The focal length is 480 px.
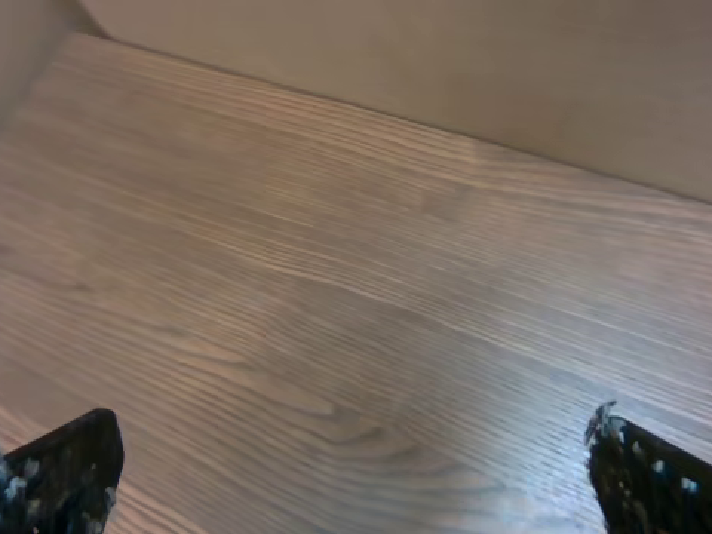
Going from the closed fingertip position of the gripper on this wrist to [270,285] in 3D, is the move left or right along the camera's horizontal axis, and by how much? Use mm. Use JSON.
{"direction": "left", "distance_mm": 73}

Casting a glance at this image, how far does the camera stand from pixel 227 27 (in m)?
0.442

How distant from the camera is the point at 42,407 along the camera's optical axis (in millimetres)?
416

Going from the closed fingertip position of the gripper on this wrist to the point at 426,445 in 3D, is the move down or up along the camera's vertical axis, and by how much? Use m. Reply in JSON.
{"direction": "down", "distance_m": 0.096}

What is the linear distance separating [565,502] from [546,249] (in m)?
0.183

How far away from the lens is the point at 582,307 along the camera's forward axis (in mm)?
361

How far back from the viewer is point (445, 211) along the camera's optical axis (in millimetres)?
408

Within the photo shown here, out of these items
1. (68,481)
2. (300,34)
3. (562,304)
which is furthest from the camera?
(300,34)

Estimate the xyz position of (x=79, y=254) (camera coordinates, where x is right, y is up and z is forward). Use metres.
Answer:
(-0.265, 0.012, 0.463)

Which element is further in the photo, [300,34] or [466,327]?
[300,34]

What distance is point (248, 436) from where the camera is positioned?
14.79 inches

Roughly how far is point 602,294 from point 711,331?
0.075 meters

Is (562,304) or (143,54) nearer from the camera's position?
(562,304)

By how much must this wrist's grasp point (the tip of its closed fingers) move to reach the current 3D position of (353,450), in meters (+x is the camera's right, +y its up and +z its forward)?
(-0.002, -0.102, 0.262)

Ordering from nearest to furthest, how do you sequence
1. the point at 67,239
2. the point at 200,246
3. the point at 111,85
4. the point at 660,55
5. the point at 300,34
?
the point at 660,55, the point at 300,34, the point at 200,246, the point at 67,239, the point at 111,85

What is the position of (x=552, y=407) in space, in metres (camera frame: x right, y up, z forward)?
(0.141, -0.100, 0.342)

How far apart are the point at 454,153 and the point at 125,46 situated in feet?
1.312

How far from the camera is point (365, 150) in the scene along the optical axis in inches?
17.42

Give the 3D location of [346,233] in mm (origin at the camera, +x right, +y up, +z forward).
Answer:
(-8, 29, 418)

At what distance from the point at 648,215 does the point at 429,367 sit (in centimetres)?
21.0

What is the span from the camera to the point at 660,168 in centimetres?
35.9

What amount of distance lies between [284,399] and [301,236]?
0.456 feet

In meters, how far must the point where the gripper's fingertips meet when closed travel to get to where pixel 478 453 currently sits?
0.279

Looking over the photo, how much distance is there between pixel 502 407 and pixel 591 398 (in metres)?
0.062

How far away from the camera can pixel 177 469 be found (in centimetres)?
37.7

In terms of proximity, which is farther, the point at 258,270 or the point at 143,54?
the point at 143,54

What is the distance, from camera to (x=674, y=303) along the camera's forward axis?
35.0 centimetres
